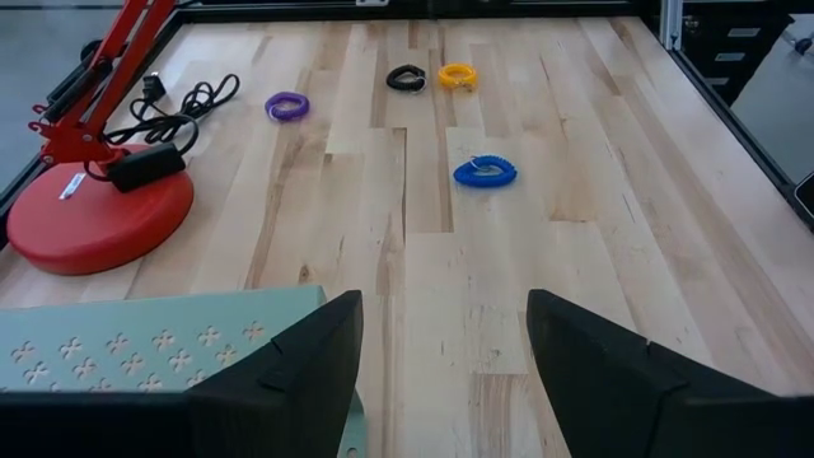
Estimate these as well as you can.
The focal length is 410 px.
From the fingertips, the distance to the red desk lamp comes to 381 millimeters.
